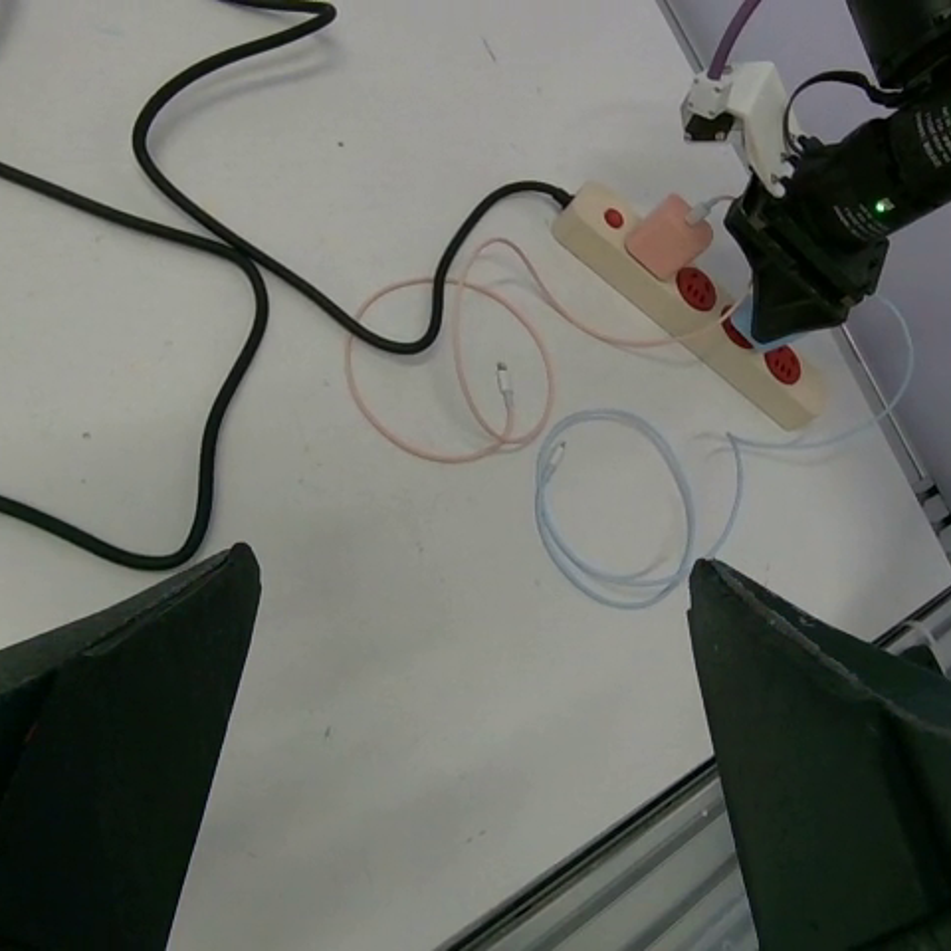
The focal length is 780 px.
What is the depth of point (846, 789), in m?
0.082
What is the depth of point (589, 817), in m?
0.415
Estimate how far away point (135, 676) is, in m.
0.100
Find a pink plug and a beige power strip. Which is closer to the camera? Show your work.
Pink plug: pixel (666, 242), depth ≈ 52.6 cm
Beige power strip: pixel (785, 387), depth ≈ 58.5 cm
Depths: 52.6 < 58.5
Closer: pink plug
